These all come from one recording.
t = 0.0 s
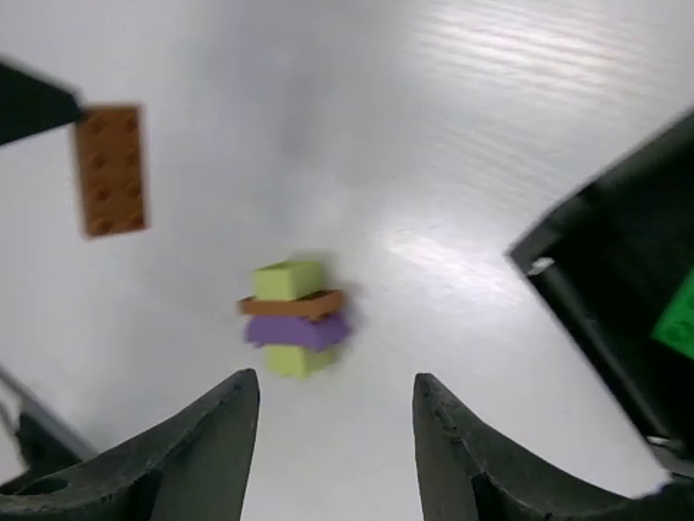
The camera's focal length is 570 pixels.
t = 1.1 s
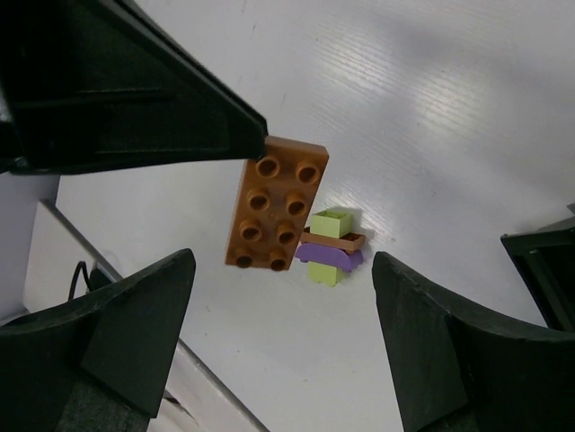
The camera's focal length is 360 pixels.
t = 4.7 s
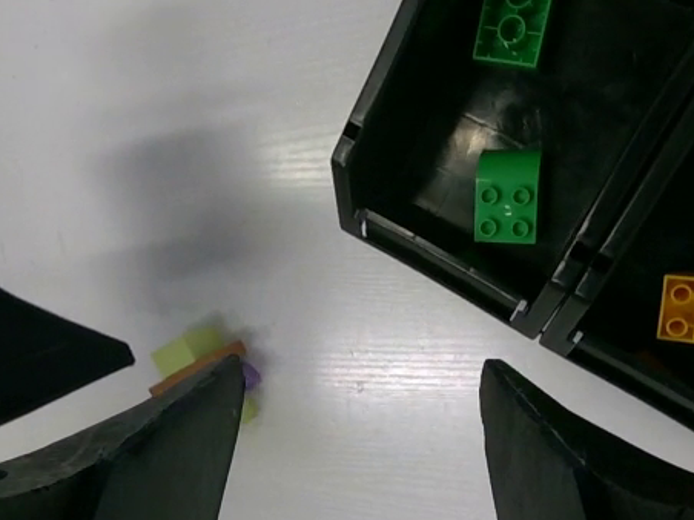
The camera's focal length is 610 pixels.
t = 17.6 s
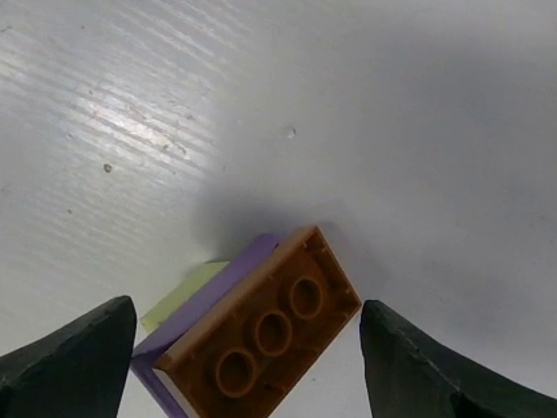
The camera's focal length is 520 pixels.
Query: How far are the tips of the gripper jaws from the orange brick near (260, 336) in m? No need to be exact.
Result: About 0.02 metres
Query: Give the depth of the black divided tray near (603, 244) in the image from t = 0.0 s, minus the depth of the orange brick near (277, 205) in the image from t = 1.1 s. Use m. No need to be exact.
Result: 0.12 metres
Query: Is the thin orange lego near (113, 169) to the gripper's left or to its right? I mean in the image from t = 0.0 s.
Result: Left
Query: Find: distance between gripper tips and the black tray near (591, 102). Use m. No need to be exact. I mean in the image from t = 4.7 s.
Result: About 0.22 metres
